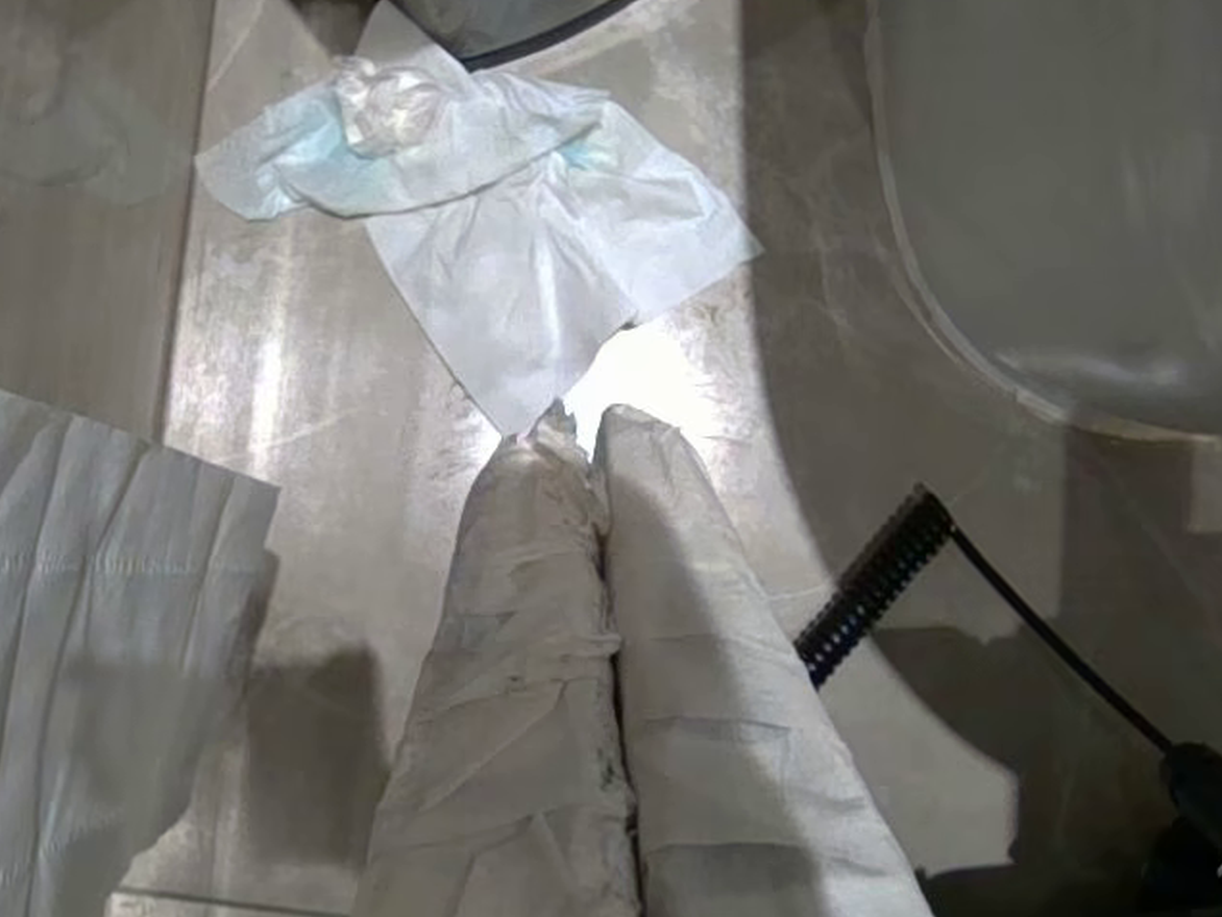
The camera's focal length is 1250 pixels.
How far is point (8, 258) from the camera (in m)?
0.430
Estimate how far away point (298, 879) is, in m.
0.634
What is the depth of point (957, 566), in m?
0.626
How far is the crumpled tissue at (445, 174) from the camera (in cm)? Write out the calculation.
Physical size ≈ 19.7 cm
Opposite edges: (325, 77), (631, 325)
Size in the image = √((631 − 325)² + (325 − 77)²) = 394 px
Distance from the camera = focal length × physical size ÷ size in the image = 1250 × 19.7 ÷ 394 = 62.5 cm
